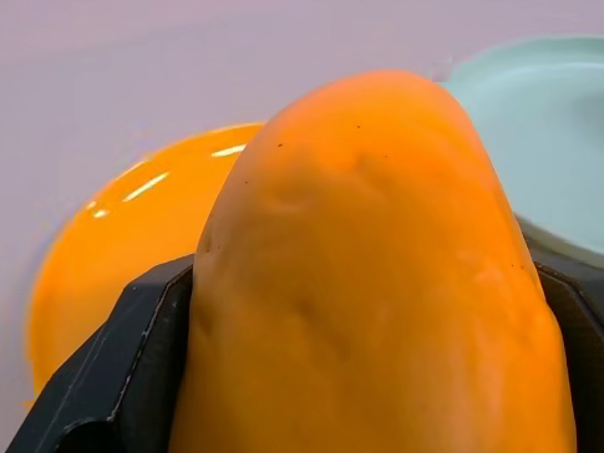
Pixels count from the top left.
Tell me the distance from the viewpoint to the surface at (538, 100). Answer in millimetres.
Roughly 292mm.
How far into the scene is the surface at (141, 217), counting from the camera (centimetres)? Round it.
The depth is 24cm.
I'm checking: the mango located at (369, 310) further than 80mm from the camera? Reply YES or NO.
NO
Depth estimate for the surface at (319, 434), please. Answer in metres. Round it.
Estimated at 0.06m.
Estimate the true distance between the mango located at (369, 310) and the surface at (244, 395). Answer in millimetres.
My estimate is 19mm.
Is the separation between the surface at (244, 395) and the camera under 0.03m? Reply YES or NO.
NO
